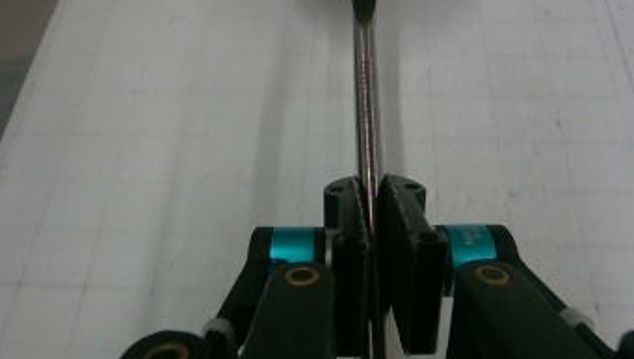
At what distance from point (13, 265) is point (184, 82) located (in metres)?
0.090

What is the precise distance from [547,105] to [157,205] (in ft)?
0.493

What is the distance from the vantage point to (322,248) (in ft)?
0.258

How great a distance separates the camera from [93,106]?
0.548ft

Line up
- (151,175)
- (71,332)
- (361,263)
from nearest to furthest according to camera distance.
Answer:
1. (361,263)
2. (71,332)
3. (151,175)

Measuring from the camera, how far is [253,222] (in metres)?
0.141

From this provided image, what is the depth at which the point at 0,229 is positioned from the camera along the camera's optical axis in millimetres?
147

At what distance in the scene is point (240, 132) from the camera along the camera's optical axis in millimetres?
157

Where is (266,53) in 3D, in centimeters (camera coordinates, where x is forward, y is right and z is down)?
(17.2, -2.1, -5.3)

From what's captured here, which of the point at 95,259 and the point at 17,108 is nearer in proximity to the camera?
the point at 95,259

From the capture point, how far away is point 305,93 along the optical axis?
162mm

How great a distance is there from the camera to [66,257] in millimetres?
140

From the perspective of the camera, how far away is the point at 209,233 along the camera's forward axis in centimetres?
14.0

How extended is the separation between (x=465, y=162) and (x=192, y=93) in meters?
0.110

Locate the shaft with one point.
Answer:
(363, 95)

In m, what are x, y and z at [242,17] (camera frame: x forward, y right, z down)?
(0.182, -0.033, -0.071)

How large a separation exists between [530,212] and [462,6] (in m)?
0.096

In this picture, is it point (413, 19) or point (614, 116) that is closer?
point (614, 116)
